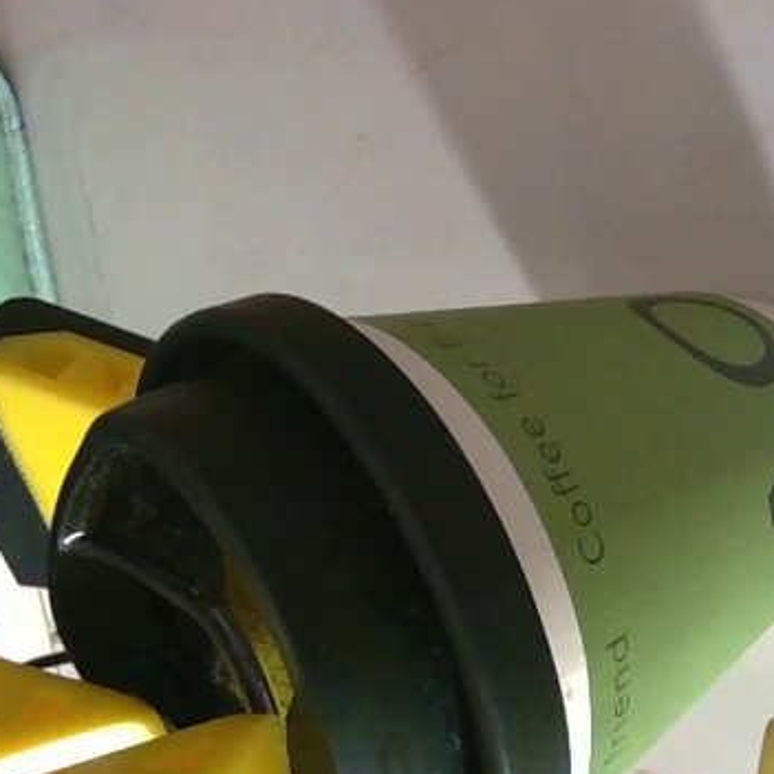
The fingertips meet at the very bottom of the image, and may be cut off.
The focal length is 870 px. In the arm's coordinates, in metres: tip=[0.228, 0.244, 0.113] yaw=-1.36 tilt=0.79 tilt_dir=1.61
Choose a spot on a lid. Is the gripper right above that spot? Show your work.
Lid: at (364, 585)
Where the gripper would land: (524, 759)
Offset right in the picture: about -0.010 m
Offset up in the picture: about 0.022 m
Picture right, in the arm's axes = (cos(yaw), sin(yaw)) = (cos(-1.36), sin(-1.36)) = (0.209, -0.978)
Picture up, in the arm's axes = (-sin(yaw), cos(yaw)) = (0.978, 0.209)
Move = offset right * picture right + offset up * picture up = -0.010 * (0.209, -0.978) + 0.022 * (0.978, 0.209) = (0.019, 0.014) m
New position = tip + move = (0.228, 0.244) + (0.019, 0.014) = (0.247, 0.258) m
Length of the move = sqrt(0.019^2 + 0.014^2) = 0.024 m
Lined up (within 0.02 m)? 0.024 >= 0.02, so no
